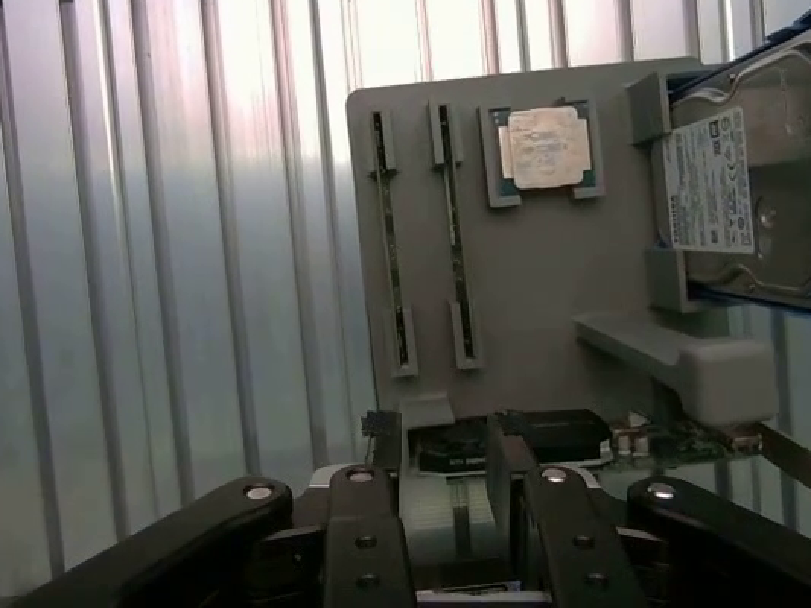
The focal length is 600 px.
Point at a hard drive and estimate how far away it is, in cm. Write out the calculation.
Pixel: (770, 175)
Edges: (750, 56), (791, 305)
Apparent size = √((791 - 750)² + (305 - 56)²) = 252 px
Real size ≈ 10.1 cm
Distance from the camera = focal length · real size / apparent size = 600 · 10.1 / 252 = 24.0 cm
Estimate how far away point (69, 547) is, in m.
0.34
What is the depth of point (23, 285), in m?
0.34
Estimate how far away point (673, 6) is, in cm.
34.7
